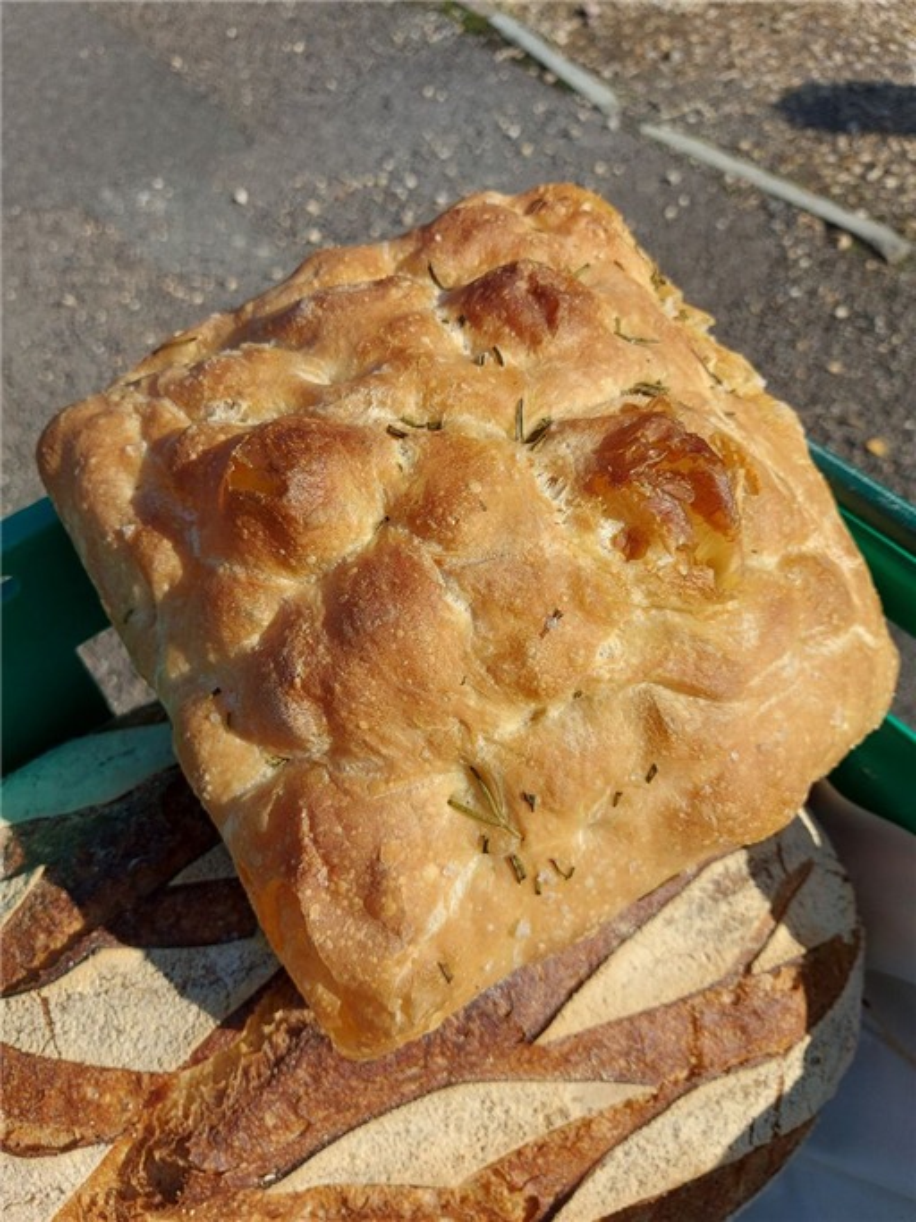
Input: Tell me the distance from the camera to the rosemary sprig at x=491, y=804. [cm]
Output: roughly 47.8 centimetres
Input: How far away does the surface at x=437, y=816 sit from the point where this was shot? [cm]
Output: roughly 47.8 centimetres
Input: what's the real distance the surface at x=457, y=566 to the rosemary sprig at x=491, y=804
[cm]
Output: roughly 6.8 centimetres
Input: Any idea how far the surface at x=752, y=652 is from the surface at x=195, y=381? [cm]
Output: roughly 19.1 centimetres
